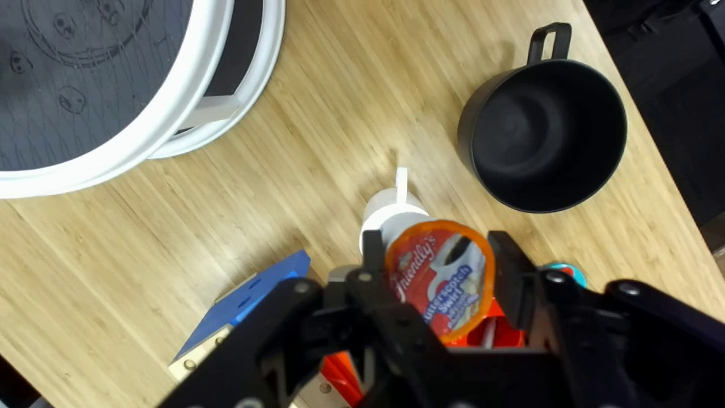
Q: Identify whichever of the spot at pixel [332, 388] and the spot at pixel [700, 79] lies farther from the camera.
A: Farther: the spot at pixel [700, 79]
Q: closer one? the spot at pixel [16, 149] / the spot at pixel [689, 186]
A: The spot at pixel [16, 149].
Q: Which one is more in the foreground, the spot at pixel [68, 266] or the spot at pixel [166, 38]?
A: The spot at pixel [166, 38] is the nearer one.
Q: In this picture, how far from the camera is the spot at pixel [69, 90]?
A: It's 25.1 centimeters away.
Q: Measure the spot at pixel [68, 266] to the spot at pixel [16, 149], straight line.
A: My estimate is 27.0 centimeters.
